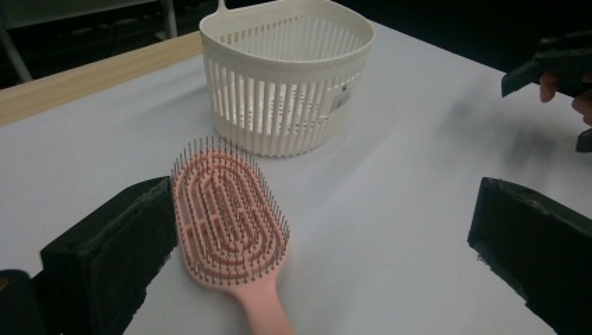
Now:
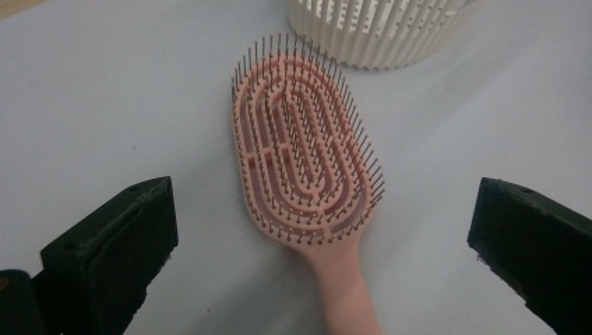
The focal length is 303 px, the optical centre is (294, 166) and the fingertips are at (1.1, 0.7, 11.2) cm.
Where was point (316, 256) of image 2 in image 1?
[242, 292]
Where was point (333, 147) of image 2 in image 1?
[252, 213]
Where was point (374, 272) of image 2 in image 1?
[293, 305]
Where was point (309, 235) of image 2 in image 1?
[236, 278]
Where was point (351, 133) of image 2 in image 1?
[266, 202]
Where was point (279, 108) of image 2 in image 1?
[210, 189]
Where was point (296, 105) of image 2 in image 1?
[223, 186]
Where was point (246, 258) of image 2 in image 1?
[187, 310]
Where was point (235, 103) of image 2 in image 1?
[174, 188]
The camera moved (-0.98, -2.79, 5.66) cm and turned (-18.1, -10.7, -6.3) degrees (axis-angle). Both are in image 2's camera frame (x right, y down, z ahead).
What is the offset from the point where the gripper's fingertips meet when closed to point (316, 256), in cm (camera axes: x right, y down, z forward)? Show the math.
Match in image 1: (242, 292)
Lens distortion: small
Corrected for the turn = (242, 292) rotated by (18.1, 10.7, 6.3) degrees = (294, 186)
Disparity in y = 186 - 256 = -70 px
Pixels from centre = 186 - 166 = 20 px
Depth = (focal length × move down - pixels from centre × move ahead) / disparity = (303 × (-2.79) - 20 × 5.66) / (-70) = (-845.37 - 113.2) / (-70) = -958.57 / (-70) = 13.7 cm
Right of the camera = (x - centre x) × depth / focal length = (316 - 294) × 13.7 / 303 = 1.0 cm
Down from the camera = (y - centre y) × depth / focal length = (256 - 166) × 13.7 / 303 = 4.1 cm
From the fingertips = (right, down, depth) - fingertips = (1.0, 4.1, 13.7) - (1.1, 0.7, 11.2) = (-0.1, 3.4, 2.5) cm
Between the fingers? no
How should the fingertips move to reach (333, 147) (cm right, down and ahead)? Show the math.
Match in image 1: (252, 213)
Lens distortion: small
Corrected for the turn = (252, 213) rotated by (18.1, 10.7, 6.3) degrees = (310, 115)
Disparity in y = 115 - 147 = -32 px
Pixels from centre = 115 - 166 = -51 px
Depth = (focal length × move down - pixels from centre × move ahead) / disparity = (303 × (-2.79) - (-51) × 5.66) / (-32) = (-845.37 - (-288.66)) / (-32) = -556.71 / (-32) = 17.4 cm
Right of the camera = (x - centre x) × depth / focal length = (333 - 294) × 17.4 / 303 = 2.2 cm
Down from the camera = (y - centre y) × depth / focal length = (147 - 166) × 17.4 / 303 = -1.1 cm
From the fingertips = (right, down, depth) - fingertips = (2.2, -1.1, 17.4) - (1.1, 0.7, 11.2) = (1.1, -1.8, 6.2) cm
Between the fingers? no
